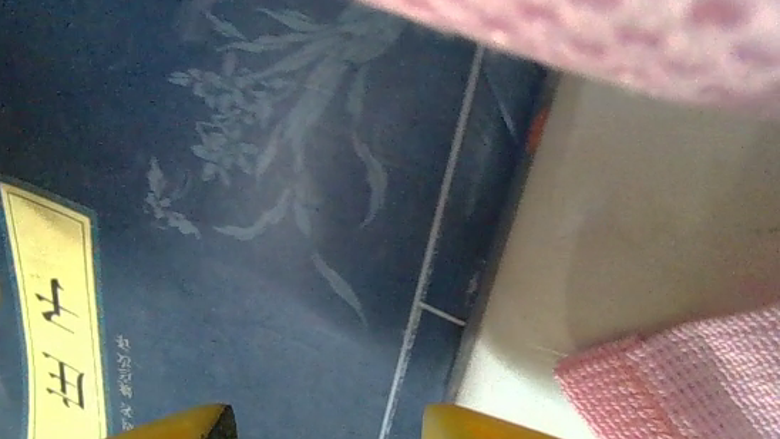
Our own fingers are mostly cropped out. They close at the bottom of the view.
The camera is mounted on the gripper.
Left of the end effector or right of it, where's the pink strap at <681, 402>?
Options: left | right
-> right
